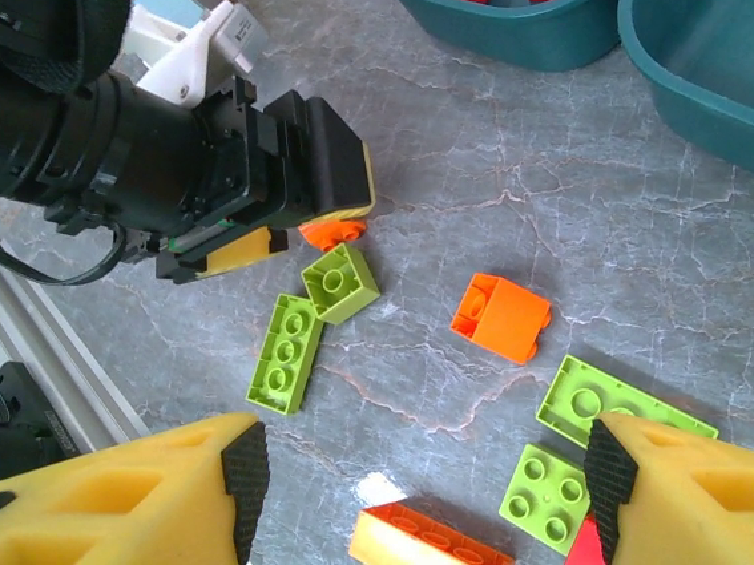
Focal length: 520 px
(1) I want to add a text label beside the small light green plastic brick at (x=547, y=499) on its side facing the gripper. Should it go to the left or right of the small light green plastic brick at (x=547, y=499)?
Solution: left
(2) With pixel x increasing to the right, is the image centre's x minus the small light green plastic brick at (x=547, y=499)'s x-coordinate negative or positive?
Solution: negative
